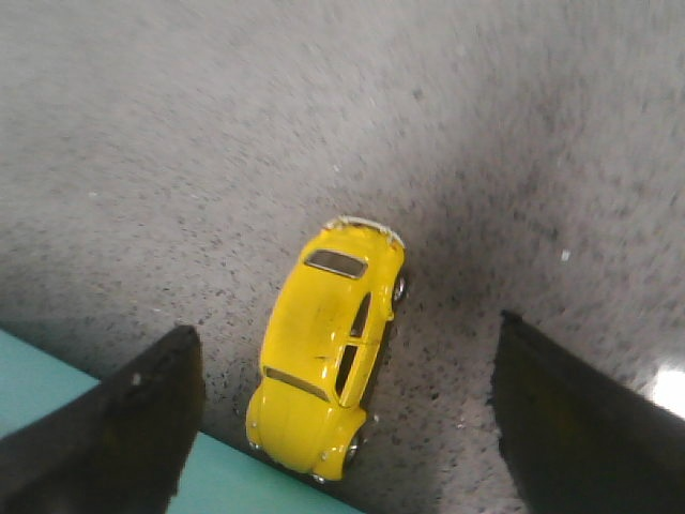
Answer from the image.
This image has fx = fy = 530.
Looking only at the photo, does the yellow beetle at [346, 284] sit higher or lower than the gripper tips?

higher

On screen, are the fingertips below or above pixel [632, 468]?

above

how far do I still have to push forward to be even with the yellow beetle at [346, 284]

8.3 centimeters

